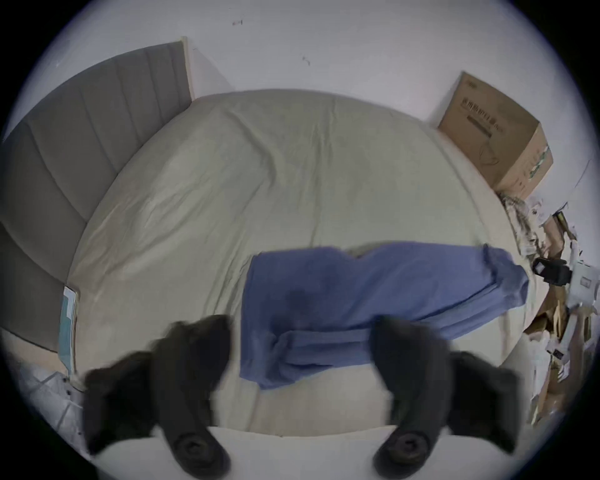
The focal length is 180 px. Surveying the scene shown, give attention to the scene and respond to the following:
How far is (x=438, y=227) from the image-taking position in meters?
0.281

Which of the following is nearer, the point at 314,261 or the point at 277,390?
the point at 277,390

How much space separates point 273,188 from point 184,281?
0.633 feet

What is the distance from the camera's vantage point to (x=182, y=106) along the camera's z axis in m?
0.537

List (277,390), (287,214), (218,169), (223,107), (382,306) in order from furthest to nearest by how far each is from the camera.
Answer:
(223,107) → (218,169) → (287,214) → (382,306) → (277,390)

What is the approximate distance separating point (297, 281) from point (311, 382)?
118 mm

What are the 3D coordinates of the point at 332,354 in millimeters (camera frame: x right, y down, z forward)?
(32, 117, 157)

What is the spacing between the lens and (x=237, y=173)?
0.297 m

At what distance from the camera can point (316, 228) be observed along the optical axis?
249 mm

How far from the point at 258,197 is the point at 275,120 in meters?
0.322

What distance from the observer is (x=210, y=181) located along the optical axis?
11.11 inches

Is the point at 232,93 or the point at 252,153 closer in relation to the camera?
the point at 252,153

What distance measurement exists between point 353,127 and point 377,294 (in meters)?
0.491

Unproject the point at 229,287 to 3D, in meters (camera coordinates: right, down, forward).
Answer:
(-0.084, 0.055, 0.197)

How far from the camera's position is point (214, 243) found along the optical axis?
0.732 feet

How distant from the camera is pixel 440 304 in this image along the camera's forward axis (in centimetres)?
19.1

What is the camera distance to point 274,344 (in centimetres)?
16.8

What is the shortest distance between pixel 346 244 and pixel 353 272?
46mm

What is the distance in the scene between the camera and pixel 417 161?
41.1 cm

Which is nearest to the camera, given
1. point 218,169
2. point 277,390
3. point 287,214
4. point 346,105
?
point 277,390

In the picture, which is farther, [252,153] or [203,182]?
[252,153]

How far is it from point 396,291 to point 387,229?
0.342ft

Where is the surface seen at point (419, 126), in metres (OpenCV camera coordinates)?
(0.617, -0.590, 0.657)
